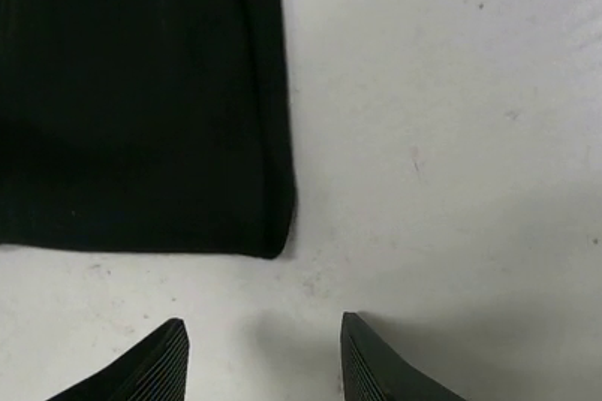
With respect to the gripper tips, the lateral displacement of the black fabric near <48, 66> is 7.8 cm to the left.
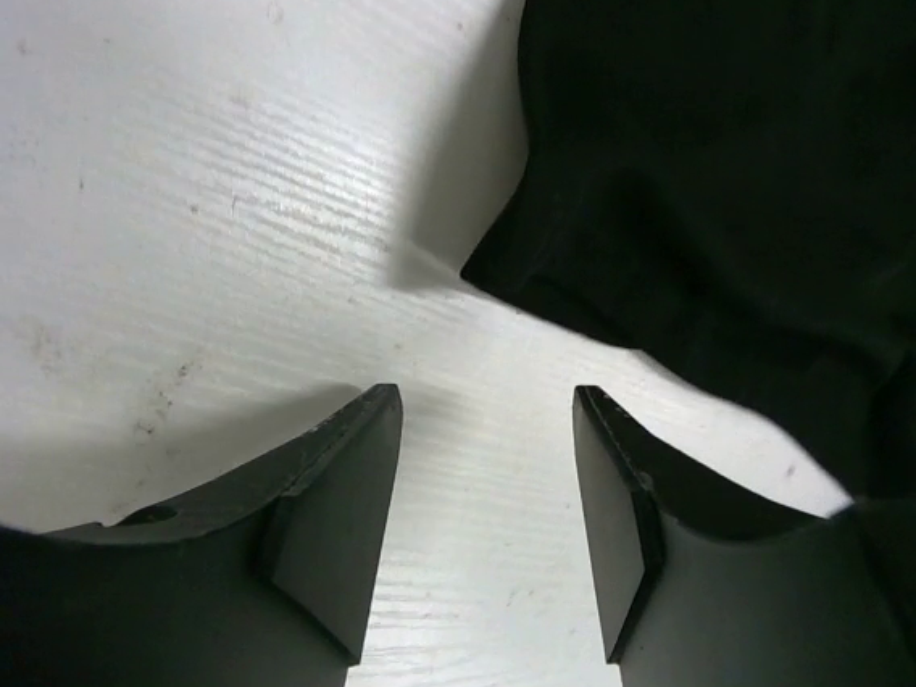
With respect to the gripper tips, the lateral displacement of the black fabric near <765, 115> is 10.6 cm to the right.
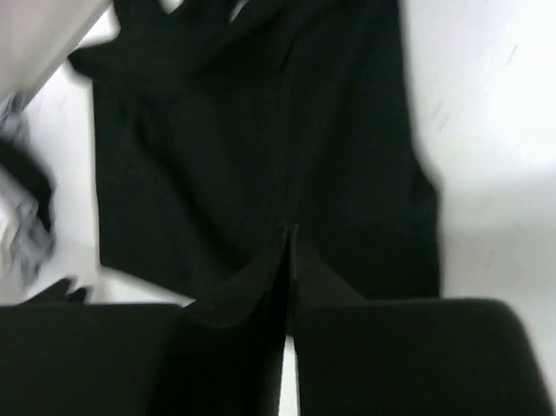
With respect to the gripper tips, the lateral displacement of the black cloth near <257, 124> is 2.9 cm to the left.
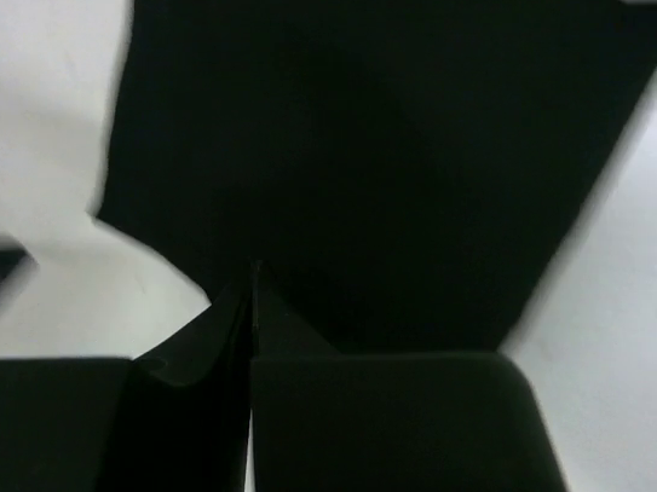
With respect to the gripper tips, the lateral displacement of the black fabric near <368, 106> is 4.3 cm to the right.
